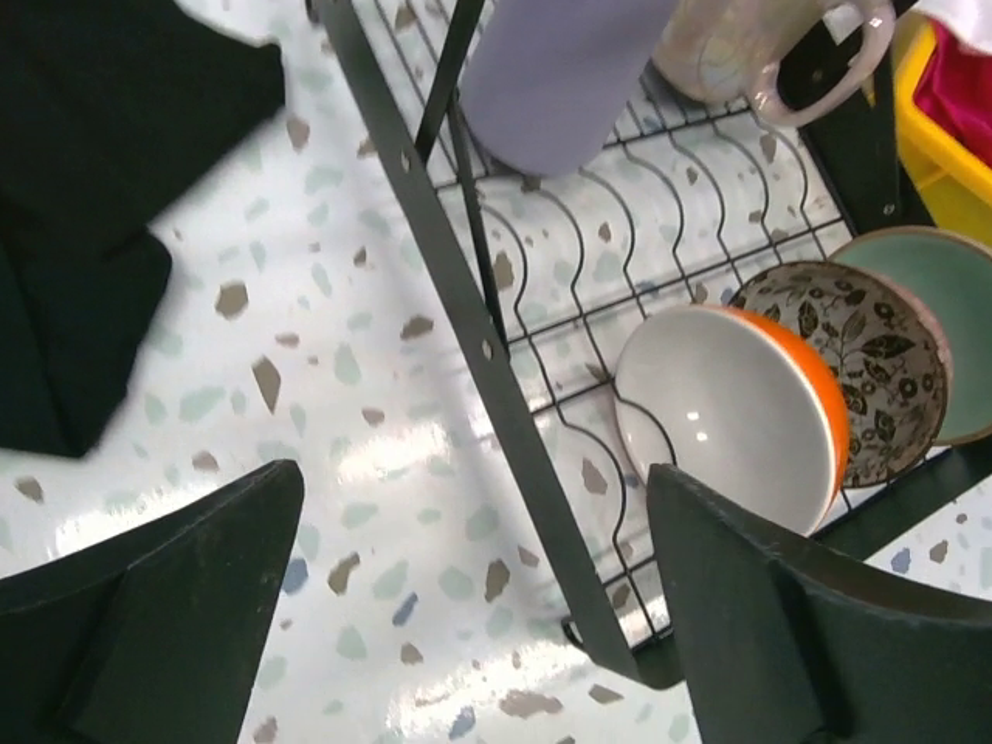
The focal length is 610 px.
* **left/right shift for the black cloth at (126, 96) (m):** left 0.18
* **left/right shift for the pale green bowl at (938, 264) (m):** right 0.23
* **forward distance from the jaw tips along the gripper's pointing direction to the pale green bowl (m):** 0.16
